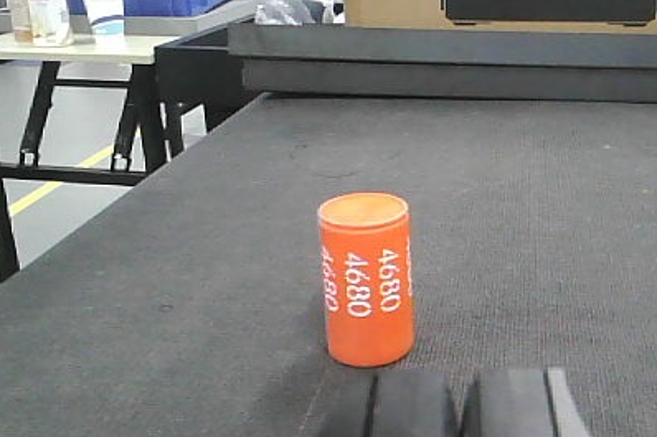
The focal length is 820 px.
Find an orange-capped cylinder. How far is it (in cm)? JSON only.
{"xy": [367, 264], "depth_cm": 40.0}
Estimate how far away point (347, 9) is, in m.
1.007
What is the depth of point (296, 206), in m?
0.639
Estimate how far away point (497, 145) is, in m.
0.778
